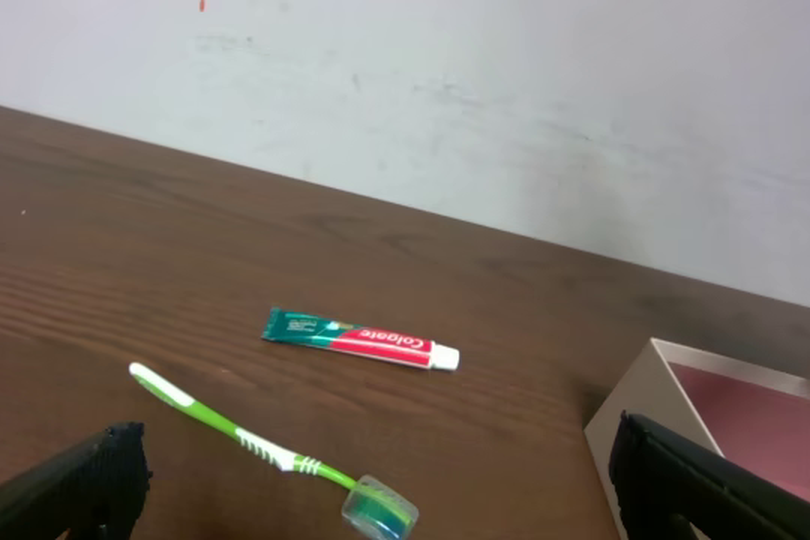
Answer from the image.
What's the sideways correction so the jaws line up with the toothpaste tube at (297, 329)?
5.3 cm to the left.
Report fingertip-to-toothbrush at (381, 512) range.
About 18.1 cm.
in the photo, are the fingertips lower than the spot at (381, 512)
No.
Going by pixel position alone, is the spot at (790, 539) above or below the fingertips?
Below.
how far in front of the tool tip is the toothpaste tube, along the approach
About 23.5 cm.
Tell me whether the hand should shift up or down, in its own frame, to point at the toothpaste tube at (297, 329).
Down.
